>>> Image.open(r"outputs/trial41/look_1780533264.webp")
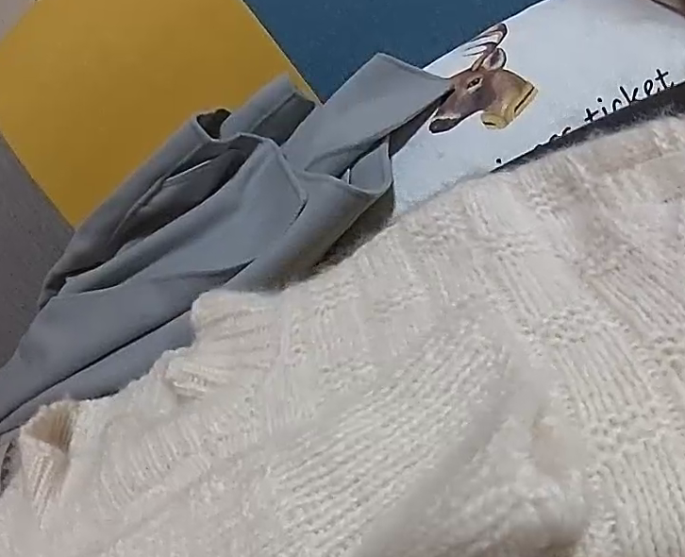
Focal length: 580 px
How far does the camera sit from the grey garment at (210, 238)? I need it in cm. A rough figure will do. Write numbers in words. Sixty centimetres.
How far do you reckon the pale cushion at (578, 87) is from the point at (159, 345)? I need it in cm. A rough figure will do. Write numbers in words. Forty-six centimetres.
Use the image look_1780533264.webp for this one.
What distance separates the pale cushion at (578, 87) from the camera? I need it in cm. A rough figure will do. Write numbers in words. Forty-seven centimetres.
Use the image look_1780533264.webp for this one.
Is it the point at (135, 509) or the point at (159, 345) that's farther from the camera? The point at (159, 345).
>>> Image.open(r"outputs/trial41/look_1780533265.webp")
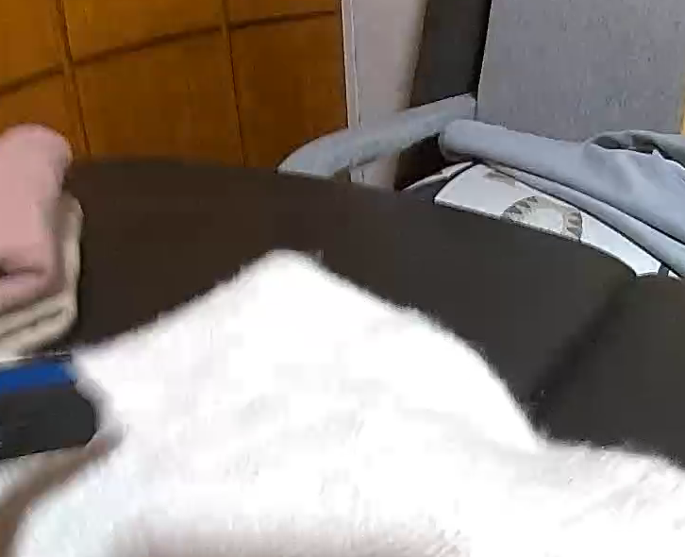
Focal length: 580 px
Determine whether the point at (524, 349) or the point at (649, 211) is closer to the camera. The point at (524, 349).
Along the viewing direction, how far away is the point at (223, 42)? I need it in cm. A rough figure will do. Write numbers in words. One hundred twenty-three centimetres.
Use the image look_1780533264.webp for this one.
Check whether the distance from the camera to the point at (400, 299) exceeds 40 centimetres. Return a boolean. False
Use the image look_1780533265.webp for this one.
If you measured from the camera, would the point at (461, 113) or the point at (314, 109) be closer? The point at (461, 113).
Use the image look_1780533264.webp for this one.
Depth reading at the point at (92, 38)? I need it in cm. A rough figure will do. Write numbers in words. Seventy centimetres.
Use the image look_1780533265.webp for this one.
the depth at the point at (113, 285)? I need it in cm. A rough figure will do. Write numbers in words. Forty-six centimetres.
